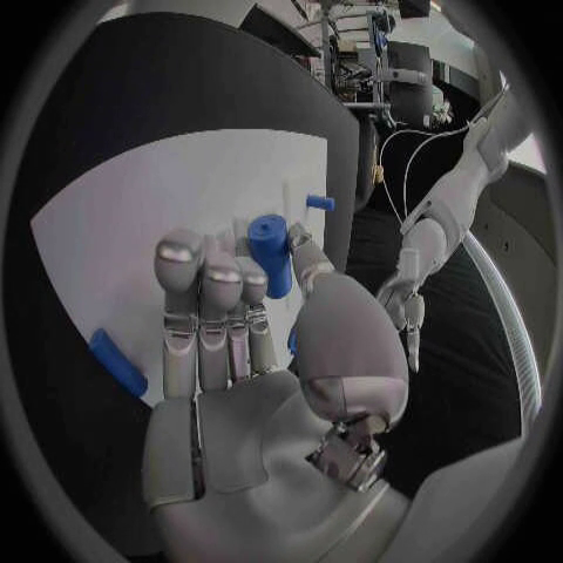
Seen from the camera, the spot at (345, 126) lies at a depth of 0.316 m.
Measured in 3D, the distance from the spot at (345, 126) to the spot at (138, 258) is 0.477 m.
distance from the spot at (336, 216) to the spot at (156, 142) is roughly 0.408 m
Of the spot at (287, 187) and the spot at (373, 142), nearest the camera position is the spot at (287, 187).
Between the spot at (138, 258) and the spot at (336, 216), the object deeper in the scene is the spot at (336, 216).
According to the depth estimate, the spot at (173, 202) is 0.090 m from the camera.
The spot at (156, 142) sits 0.068 m from the camera.
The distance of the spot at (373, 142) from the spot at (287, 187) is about 1.486 m.
